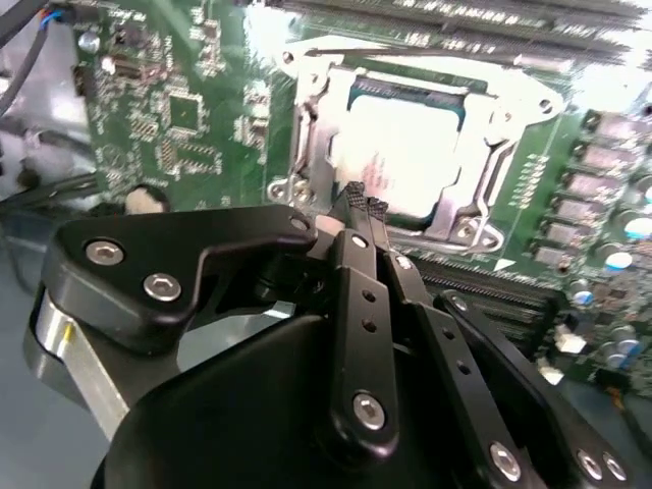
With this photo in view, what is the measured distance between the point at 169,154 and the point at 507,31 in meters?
0.146

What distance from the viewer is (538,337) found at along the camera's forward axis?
0.584ft

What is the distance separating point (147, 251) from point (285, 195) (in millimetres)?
107

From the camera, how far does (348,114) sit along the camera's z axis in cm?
15.1

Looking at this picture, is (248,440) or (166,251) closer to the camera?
(248,440)

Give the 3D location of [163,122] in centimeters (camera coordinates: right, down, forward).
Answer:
(-7.2, -5.3, 17.9)

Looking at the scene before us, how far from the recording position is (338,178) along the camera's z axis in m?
0.164

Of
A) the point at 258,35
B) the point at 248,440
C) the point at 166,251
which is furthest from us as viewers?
the point at 258,35

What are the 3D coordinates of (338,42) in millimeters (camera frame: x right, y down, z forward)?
(5, -72, 144)

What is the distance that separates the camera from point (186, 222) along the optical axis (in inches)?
3.58

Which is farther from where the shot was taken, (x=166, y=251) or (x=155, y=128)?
(x=155, y=128)

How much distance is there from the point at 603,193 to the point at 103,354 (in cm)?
16.5

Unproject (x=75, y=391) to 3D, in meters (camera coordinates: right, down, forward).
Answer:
(-0.048, 0.029, 0.077)

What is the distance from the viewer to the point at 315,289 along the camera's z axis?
4.51 inches

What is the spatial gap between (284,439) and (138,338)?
30 millimetres

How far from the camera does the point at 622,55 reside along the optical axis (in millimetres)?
126

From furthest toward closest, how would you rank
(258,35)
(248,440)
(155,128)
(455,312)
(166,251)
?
(155,128) > (258,35) > (455,312) > (166,251) > (248,440)

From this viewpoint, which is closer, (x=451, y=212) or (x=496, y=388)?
(x=496, y=388)

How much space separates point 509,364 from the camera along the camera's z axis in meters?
0.100

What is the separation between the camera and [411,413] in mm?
76

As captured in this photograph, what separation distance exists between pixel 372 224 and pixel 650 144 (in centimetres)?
10.0

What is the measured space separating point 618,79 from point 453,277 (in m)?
0.093

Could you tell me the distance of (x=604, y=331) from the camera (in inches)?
6.96
